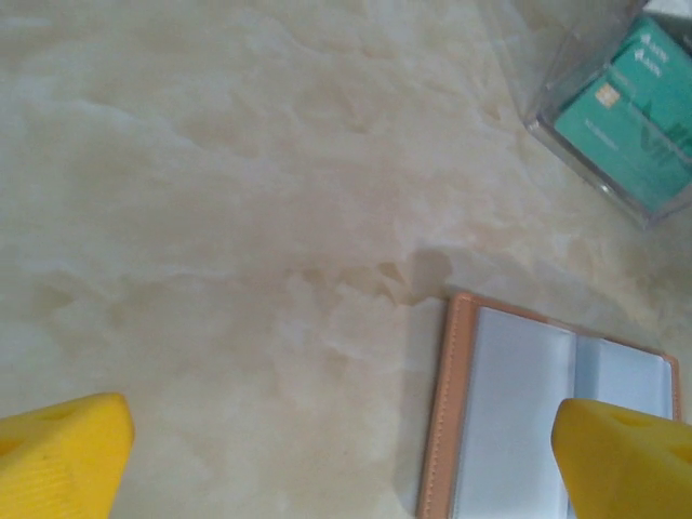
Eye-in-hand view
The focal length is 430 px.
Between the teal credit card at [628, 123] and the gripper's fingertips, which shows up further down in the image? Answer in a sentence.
The gripper's fingertips are further down in the image.
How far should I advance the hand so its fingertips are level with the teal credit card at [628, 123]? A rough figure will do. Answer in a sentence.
Looking down the gripper's axis, the fingertips are behind the teal credit card at [628, 123] by 7 in.
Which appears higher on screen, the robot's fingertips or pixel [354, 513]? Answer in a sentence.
The robot's fingertips are higher in the image.
